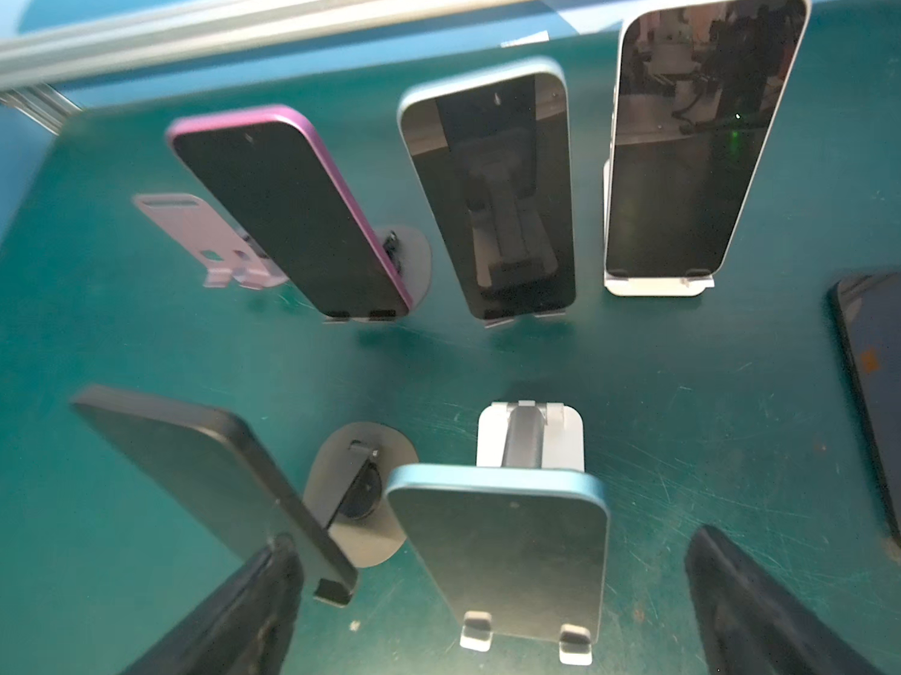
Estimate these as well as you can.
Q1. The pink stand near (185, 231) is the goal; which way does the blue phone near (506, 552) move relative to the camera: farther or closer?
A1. farther

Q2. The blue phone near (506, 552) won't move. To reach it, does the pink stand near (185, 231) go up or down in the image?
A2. down

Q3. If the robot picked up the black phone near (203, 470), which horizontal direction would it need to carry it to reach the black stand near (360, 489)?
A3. right

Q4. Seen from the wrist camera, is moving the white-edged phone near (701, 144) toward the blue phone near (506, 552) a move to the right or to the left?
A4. left

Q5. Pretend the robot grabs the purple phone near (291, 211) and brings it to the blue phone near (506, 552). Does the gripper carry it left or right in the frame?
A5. right

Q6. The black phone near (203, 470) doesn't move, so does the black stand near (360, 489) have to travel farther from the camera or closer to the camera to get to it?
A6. closer

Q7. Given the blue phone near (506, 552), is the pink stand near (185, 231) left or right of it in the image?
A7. left

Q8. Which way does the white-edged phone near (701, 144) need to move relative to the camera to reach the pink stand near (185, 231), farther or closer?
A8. farther

